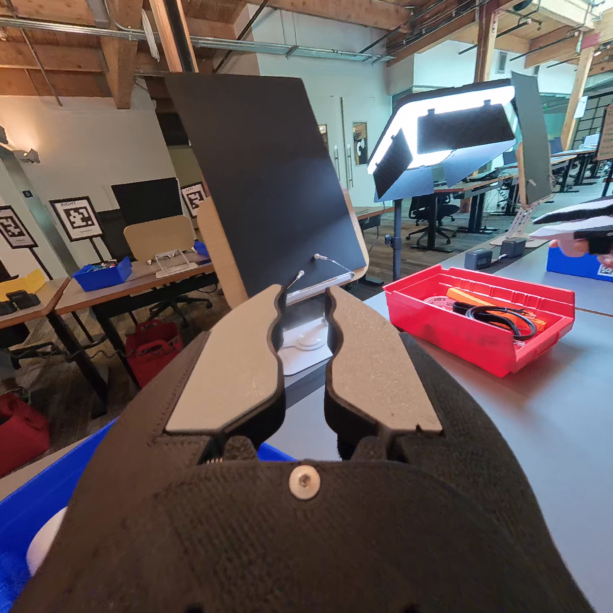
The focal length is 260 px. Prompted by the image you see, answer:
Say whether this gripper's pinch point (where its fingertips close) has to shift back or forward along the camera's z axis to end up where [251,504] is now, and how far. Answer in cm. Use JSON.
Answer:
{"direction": "back", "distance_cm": 9.7}

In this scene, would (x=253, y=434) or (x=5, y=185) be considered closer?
(x=253, y=434)

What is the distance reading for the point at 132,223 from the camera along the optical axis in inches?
53.72

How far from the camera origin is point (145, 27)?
9.298 feet

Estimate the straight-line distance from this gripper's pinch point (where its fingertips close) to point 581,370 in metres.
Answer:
0.576

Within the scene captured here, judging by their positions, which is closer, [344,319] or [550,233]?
[344,319]

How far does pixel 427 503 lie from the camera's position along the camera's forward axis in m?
0.047

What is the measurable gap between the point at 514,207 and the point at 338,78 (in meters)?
3.936

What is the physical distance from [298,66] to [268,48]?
2.387 ft

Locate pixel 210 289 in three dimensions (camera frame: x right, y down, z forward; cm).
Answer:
(-123.0, -21.4, 328.7)

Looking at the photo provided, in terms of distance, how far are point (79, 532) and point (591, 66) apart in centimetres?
880.4

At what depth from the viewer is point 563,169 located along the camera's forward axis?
15.612ft

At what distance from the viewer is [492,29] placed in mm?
3876

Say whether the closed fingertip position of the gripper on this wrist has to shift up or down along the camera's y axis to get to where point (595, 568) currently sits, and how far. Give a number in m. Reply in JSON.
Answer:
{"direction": "down", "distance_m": 0.253}

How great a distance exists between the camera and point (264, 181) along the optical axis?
51.0 centimetres

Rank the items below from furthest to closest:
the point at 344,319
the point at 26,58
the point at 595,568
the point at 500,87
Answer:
the point at 26,58 → the point at 500,87 → the point at 595,568 → the point at 344,319

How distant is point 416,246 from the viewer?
11.915ft

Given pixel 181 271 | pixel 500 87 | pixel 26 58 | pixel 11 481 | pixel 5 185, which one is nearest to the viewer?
pixel 11 481

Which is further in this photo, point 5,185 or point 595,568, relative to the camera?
point 5,185

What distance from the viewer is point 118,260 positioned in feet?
7.400

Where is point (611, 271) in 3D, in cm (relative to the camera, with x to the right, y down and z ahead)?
(80.0, -9.1, 67.4)

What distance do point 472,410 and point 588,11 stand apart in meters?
8.026

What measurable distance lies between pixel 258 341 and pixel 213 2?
5634 mm

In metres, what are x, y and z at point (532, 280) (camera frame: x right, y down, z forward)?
(0.667, -0.077, 0.758)

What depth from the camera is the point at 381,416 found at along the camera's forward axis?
0.066 m

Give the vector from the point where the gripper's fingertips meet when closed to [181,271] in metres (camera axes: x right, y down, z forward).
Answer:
(-0.719, -0.190, 1.331)

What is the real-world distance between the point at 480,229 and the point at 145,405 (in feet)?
15.444
